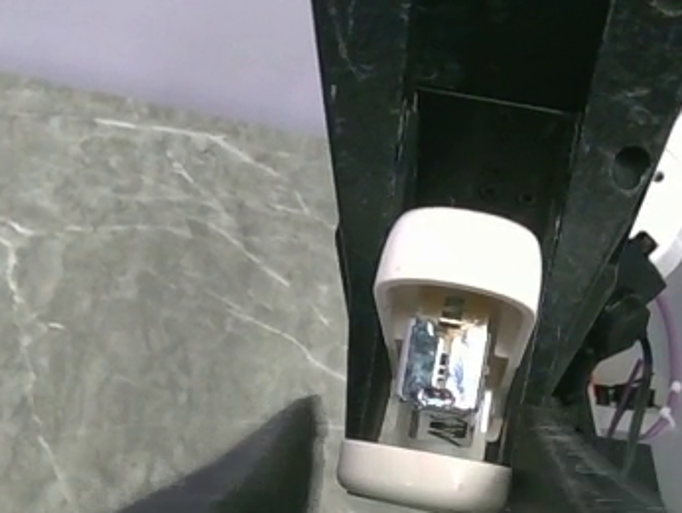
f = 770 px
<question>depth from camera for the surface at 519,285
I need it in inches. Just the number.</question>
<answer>5.0</answer>
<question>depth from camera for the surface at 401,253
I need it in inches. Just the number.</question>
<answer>5.1</answer>
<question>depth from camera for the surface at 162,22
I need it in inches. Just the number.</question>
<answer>27.7</answer>
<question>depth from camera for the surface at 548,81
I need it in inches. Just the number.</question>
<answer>6.4</answer>
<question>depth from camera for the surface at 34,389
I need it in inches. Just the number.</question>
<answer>18.8</answer>
